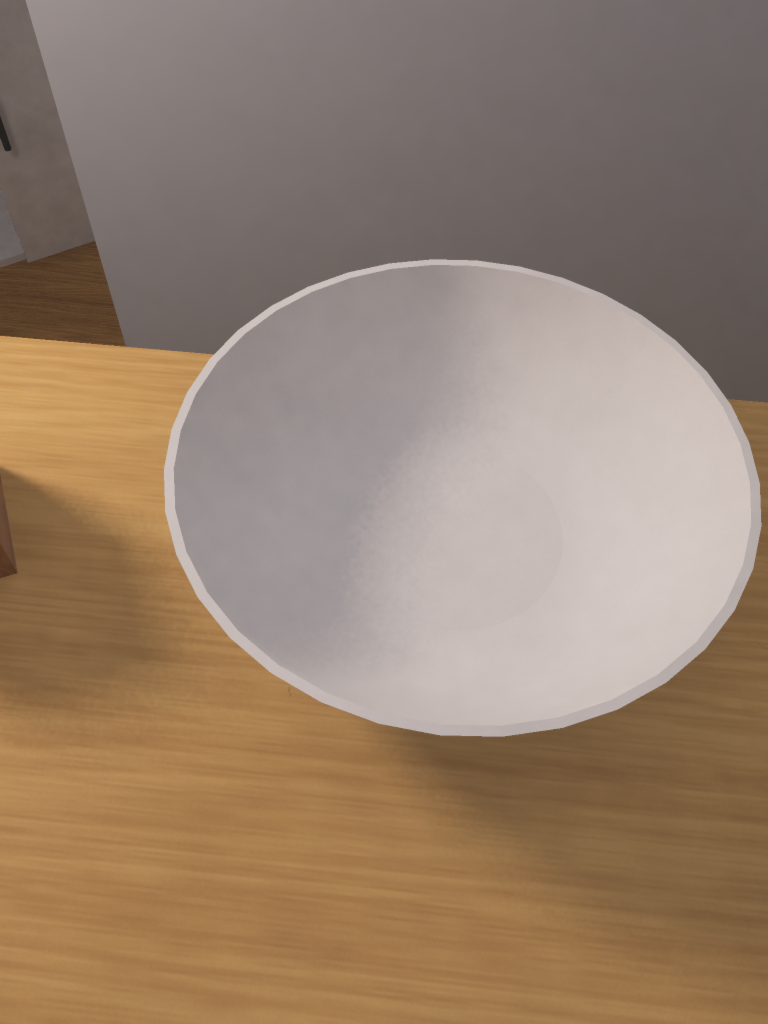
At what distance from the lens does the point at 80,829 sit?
0.279 metres

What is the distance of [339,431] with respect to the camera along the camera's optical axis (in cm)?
35.4

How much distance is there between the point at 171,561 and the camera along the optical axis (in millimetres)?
332

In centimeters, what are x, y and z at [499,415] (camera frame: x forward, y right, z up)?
(36.2, 4.4, 3.6)

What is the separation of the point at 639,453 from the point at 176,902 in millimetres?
209

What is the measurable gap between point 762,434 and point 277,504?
188mm

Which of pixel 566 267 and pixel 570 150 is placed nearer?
pixel 570 150

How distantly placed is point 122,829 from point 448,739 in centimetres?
10.0

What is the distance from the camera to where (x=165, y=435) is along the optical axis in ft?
1.193

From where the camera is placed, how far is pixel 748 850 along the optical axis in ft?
0.912

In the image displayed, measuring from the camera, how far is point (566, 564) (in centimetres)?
32.8

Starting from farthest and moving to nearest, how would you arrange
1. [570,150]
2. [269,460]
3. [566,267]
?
[566,267] → [570,150] → [269,460]

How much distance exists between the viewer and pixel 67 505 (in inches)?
13.56

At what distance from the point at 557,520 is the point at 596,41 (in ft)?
1.406

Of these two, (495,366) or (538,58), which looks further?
(538,58)

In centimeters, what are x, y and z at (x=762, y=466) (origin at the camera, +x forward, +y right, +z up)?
(35.9, 14.2, 1.7)

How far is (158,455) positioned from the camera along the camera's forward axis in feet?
1.175
